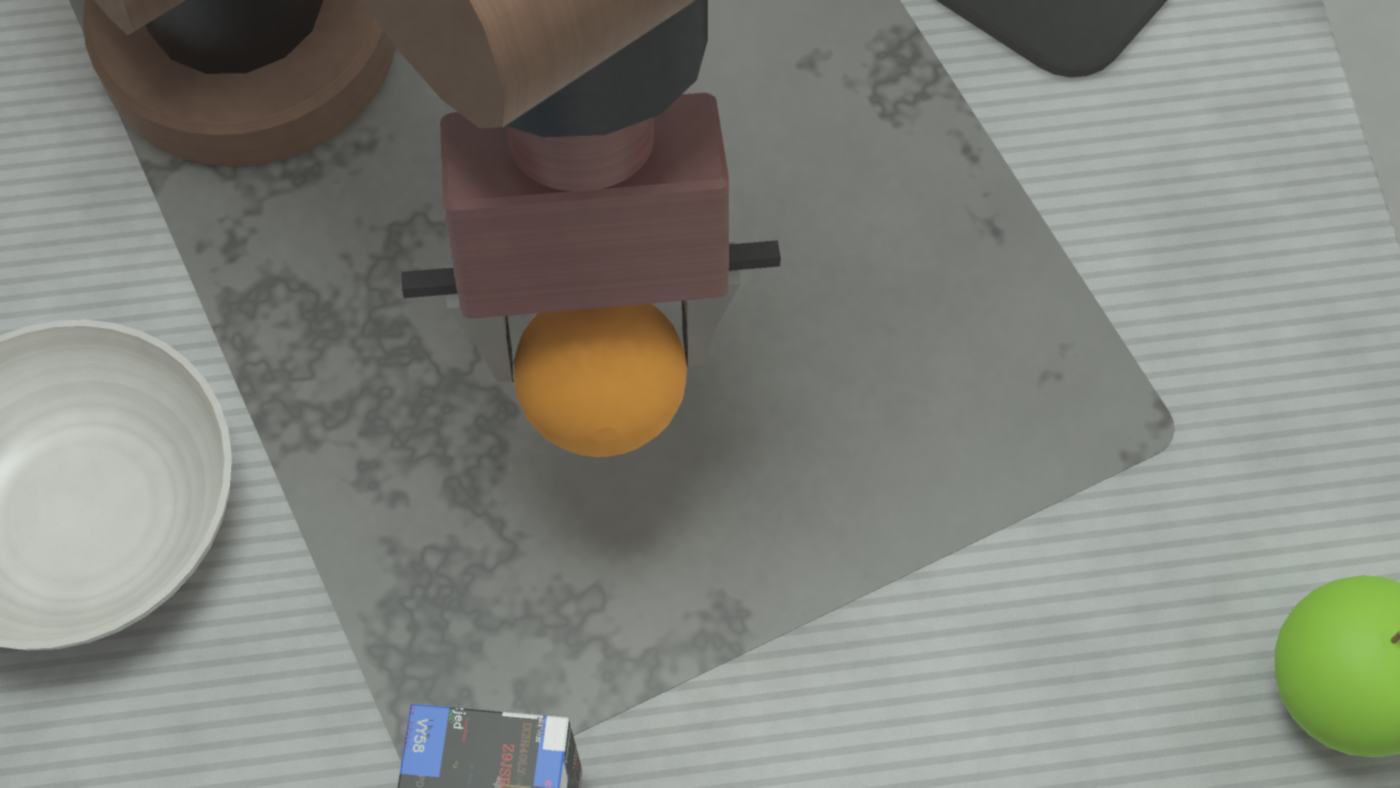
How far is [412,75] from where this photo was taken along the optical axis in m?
0.930

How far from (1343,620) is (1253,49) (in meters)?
0.312

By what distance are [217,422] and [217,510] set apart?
1.59 inches

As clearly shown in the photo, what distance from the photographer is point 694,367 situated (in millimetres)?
864

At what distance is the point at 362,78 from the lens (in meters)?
0.900

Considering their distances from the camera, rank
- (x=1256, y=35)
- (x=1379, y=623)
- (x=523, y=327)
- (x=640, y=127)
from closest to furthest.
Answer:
(x=640, y=127) → (x=1379, y=623) → (x=523, y=327) → (x=1256, y=35)

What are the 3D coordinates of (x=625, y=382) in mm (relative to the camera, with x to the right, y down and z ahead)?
(-27, -4, 703)

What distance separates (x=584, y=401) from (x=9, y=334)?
283 millimetres

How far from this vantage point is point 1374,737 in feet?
2.448

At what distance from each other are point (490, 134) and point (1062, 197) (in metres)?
0.345

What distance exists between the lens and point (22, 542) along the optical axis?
2.722 feet

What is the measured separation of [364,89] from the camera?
0.907 m

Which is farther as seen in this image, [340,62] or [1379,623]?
[340,62]

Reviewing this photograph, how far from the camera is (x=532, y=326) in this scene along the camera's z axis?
2.359 ft

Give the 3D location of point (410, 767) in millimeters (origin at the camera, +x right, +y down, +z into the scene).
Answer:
(-105, 136, 710)

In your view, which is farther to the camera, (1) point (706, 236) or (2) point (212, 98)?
(2) point (212, 98)

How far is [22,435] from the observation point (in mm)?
847

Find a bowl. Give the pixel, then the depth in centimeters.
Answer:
(101, 479), 84.1 centimeters
